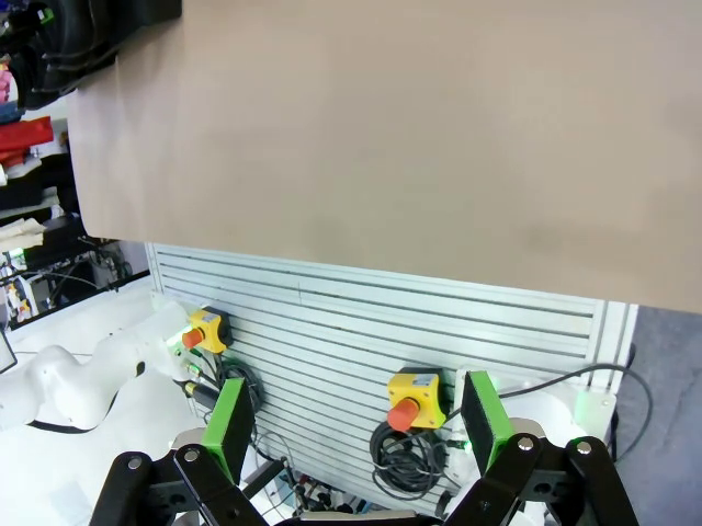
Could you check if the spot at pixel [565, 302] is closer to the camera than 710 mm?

Yes

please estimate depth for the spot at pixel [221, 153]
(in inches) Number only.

19.8

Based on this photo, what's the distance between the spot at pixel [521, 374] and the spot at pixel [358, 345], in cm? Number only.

27.5

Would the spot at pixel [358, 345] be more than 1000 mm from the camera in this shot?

No

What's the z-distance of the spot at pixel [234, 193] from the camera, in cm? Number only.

51.1

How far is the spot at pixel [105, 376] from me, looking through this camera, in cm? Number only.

71.1

